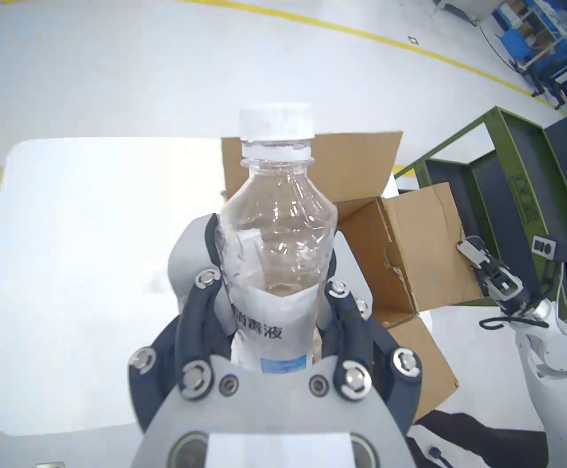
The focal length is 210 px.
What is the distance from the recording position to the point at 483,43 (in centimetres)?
275.2

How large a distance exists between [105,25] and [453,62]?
11.216ft

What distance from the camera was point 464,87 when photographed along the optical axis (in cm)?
216.5

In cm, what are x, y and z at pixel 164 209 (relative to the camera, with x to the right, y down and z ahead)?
(-25.0, -5.9, 46.9)

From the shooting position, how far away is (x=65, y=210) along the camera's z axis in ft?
1.359

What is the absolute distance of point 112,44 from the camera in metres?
1.191

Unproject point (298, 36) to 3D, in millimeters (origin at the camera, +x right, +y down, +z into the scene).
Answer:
(180, -1621, 1634)

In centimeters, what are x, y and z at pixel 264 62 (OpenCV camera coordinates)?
(-8.8, -124.6, 147.0)

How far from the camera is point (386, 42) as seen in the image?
194.8cm

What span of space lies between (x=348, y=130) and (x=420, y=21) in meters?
2.317

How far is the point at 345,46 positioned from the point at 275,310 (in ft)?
8.006

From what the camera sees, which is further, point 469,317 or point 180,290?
point 469,317

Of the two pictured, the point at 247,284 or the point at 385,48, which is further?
the point at 385,48

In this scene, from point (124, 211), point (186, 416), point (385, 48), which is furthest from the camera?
point (385, 48)

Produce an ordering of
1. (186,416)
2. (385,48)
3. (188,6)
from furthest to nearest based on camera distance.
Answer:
(385,48)
(188,6)
(186,416)

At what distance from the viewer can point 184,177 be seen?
499 mm

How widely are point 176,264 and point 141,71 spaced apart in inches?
66.07

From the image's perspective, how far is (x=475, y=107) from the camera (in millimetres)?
2121

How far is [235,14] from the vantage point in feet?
4.966

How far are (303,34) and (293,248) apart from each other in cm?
229.1

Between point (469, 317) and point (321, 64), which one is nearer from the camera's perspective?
point (469, 317)

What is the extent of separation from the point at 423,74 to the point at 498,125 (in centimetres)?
194.9

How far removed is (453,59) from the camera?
2265 mm
